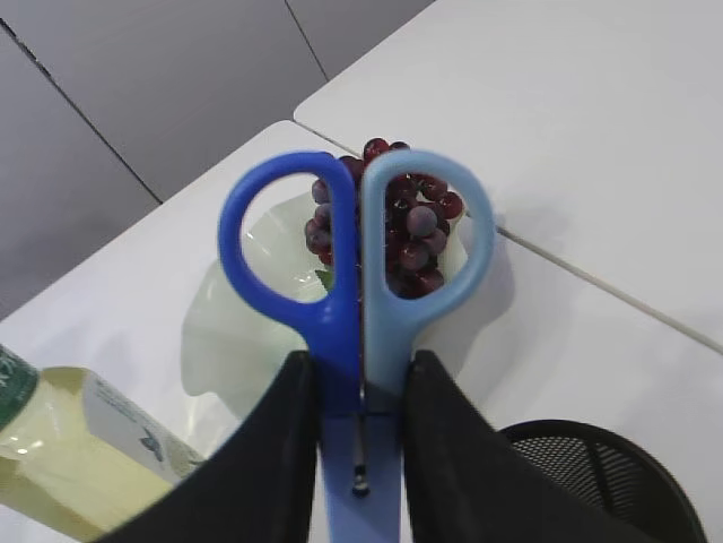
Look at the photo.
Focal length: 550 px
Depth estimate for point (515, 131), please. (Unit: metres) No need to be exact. 0.50 m
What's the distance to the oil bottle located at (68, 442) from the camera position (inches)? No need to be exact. 10 in
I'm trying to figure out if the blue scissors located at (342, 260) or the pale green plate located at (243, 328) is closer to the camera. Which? the blue scissors
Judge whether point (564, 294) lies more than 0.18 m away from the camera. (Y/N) Y
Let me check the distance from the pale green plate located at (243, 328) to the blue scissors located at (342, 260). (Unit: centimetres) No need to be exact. 34 cm
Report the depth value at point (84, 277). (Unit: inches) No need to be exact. 27 in
